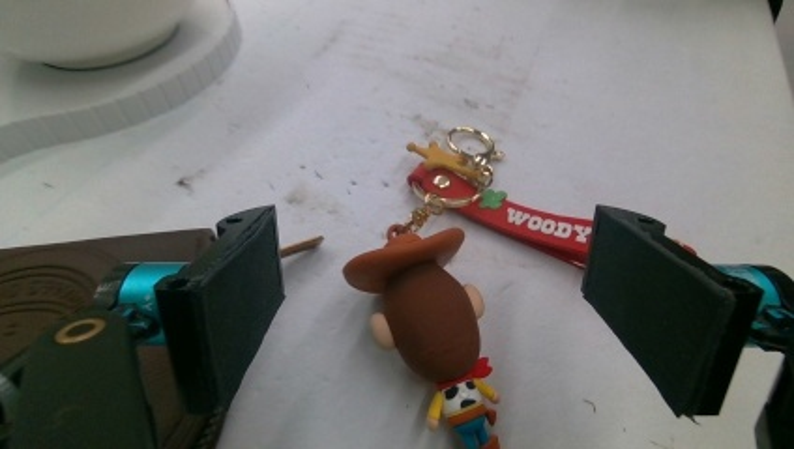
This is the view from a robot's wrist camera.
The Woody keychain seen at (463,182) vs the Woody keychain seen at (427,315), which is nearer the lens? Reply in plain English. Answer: The Woody keychain seen at (427,315).
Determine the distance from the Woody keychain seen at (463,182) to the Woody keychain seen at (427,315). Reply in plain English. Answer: They're about 7.6 cm apart.
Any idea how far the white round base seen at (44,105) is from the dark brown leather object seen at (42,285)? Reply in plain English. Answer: Somewhere around 11.9 cm.
